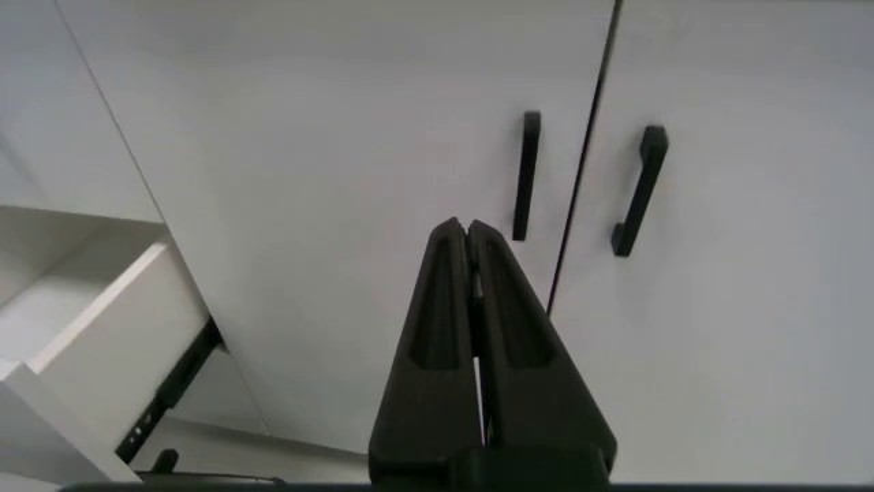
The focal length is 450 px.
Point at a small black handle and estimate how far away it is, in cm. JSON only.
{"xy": [653, 142], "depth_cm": 26.1}
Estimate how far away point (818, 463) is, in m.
0.46
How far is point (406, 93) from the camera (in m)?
0.29
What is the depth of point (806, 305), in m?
0.34
